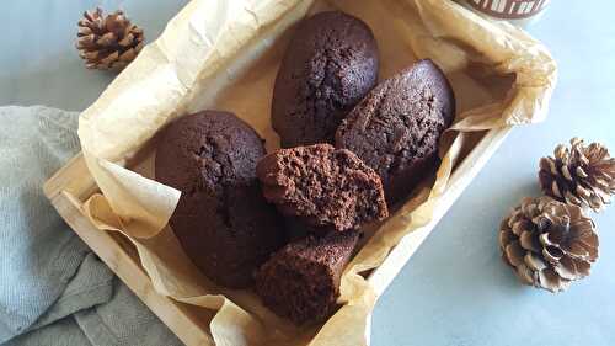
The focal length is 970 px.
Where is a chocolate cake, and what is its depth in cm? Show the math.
Position in the image: (219, 195)
Edge pixels: (196, 113), (245, 286)
Apparent size = √((245 - 196)² + (286 - 113)²) = 180 px
Physical size ≈ 9.1 cm
Distance = focal length × physical size / apparent size = 970 × 9.1 / 180 = 49.0 cm
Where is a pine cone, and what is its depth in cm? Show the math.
Position in the image: (549, 243)
Edge pixels: (502, 222), (592, 262)
Apparent size = √((592 - 502)² + (262 - 222)²) = 98 px
Physical size ≈ 5.1 cm
Distance = focal length × physical size / apparent size = 970 × 5.1 / 98 = 50.5 cm
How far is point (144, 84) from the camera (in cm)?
48.1
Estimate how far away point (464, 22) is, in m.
0.514
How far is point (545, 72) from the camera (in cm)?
49.6
